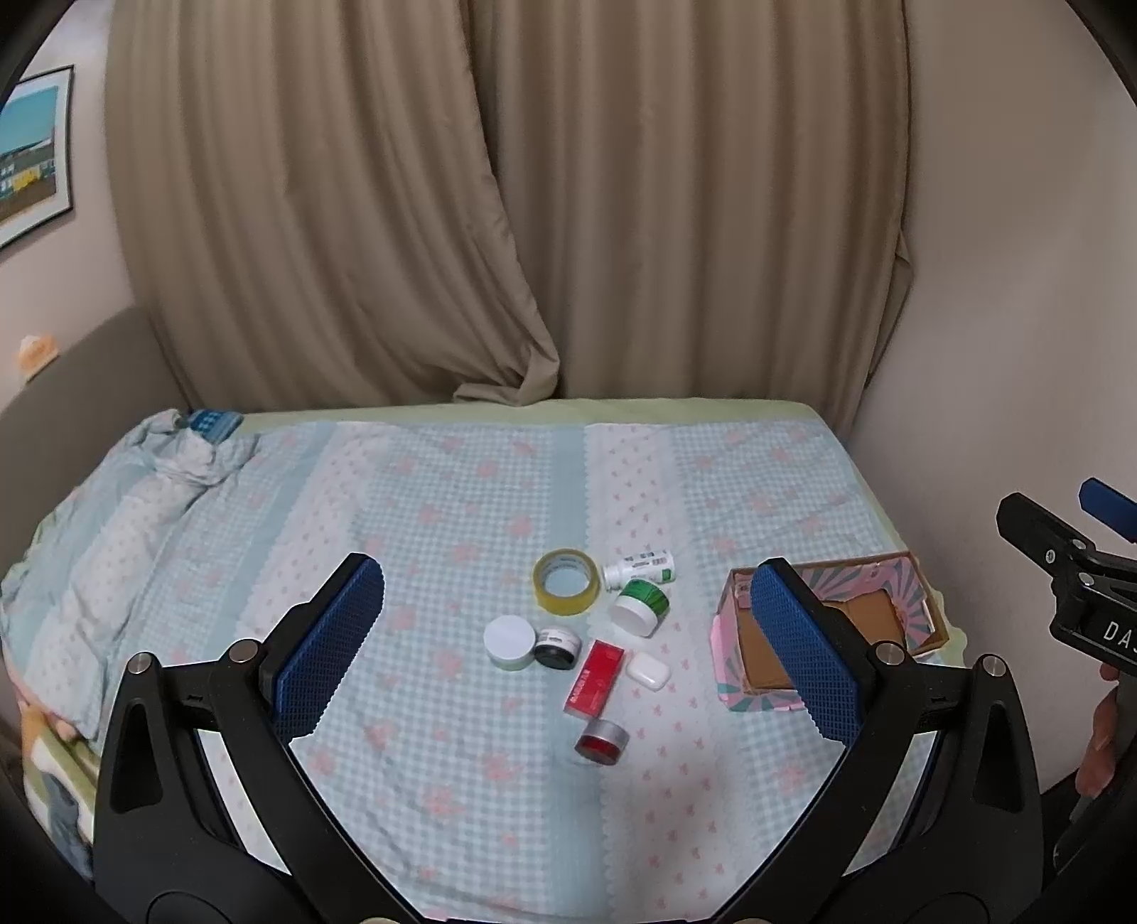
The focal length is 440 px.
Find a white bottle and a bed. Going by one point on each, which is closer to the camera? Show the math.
White bottle: at (640, 566), depth ≈ 61.0 cm
Bed: at (455, 498), depth ≈ 77.3 cm
Depths: 61.0 < 77.3
Closer to the camera: white bottle
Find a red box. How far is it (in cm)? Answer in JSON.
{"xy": [597, 676], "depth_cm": 49.0}
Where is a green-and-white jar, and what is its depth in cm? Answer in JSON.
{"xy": [640, 606], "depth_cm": 55.2}
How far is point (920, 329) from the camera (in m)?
0.72
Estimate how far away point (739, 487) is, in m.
0.77
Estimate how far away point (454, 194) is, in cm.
75.6
